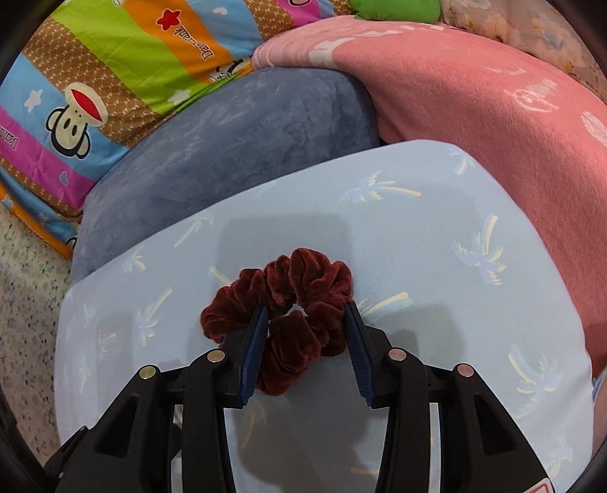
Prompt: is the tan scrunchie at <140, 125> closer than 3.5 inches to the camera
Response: tan scrunchie not found

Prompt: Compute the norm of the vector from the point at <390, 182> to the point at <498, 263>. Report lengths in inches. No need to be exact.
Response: 4

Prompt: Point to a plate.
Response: not in this picture

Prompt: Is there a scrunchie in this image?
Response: yep

